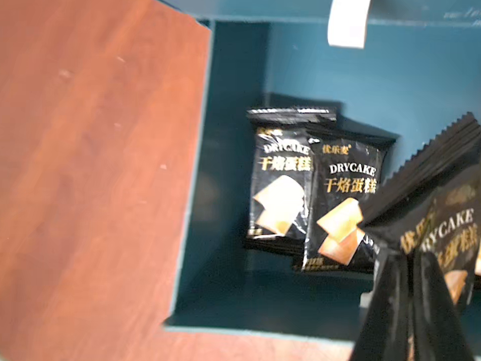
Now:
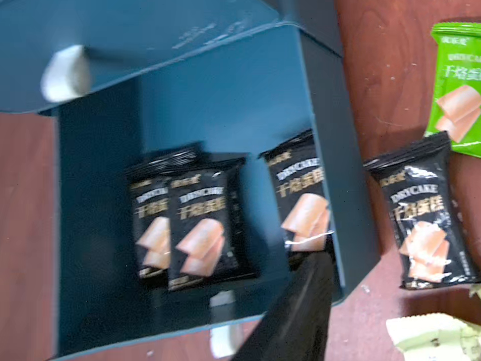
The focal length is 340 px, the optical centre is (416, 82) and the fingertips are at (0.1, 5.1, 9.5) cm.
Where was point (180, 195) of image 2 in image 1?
[329, 163]
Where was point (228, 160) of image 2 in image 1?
[376, 137]
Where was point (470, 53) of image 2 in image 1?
out of view
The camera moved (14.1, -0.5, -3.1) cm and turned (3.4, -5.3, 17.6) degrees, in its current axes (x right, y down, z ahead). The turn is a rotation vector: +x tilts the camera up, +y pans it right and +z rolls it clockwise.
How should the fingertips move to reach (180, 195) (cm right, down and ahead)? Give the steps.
Match in image 1: (329, 163)
Lens distortion: small
With the camera's turn undone = (329, 163) rotated by (-3.4, 5.3, -17.6) degrees = (392, 201)
Shift in x = 392 - 180 = 212 px
Pixels from centre = 392 - 416 = -24 px
Depth = (focal length * move right - pixels from centre * move ahead) / shift = (340 * 14.1 - (-24) * (-3.1)) / 212 = (4794 - 74.4) / 212 = 4719.6 / 212 = 22.3 cm
Right of the camera ~ -15.5 cm
Down from the camera ~ 6.9 cm
Offset = (right, down, depth) - fingertips = (-15.5, 6.9, 22.3) - (0.1, 5.1, 9.5) = (-15.6, 1.8, 12.8) cm
Would the fingertips close on that exact spot? no
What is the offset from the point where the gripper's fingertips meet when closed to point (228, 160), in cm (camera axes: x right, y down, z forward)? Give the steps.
Match in image 1: (376, 137)
Lens distortion: small
With the camera's turn undone = (376, 137) rotated by (-3.4, 5.3, -17.6) degrees = (429, 162)
Shift in x = 429 - 228 = 201 px
Pixels from centre = 429 - 416 = 13 px
Depth = (focal length * move right - pixels from centre * move ahead) / shift = (340 * 14.1 - 13 * (-3.1)) / 201 = (4794 - (-40.3)) / 201 = 4834.3 / 201 = 24.1 cm
Right of the camera ~ -13.4 cm
Down from the camera ~ 5.1 cm
Offset = (right, down, depth) - fingertips = (-13.4, 5.1, 24.1) - (0.1, 5.1, 9.5) = (-13.5, 0.0, 14.6) cm
Would the fingertips close on that exact spot? no
